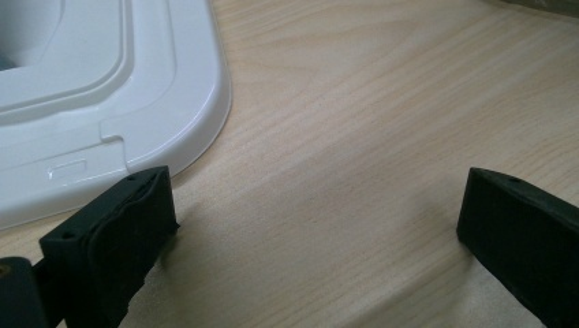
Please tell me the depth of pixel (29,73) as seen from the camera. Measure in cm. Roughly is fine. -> Its depth is about 11 centimetres.
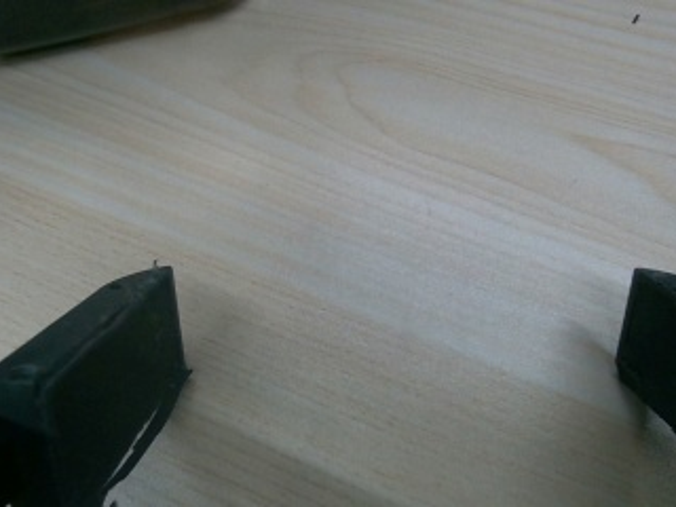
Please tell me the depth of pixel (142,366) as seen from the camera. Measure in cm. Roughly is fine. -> Its depth is about 7 centimetres.
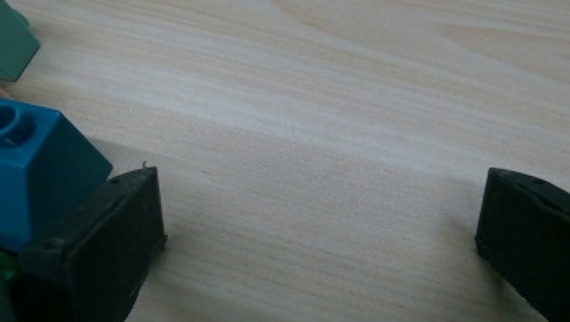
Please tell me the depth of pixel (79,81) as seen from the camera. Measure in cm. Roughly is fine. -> Its depth is about 13 centimetres.
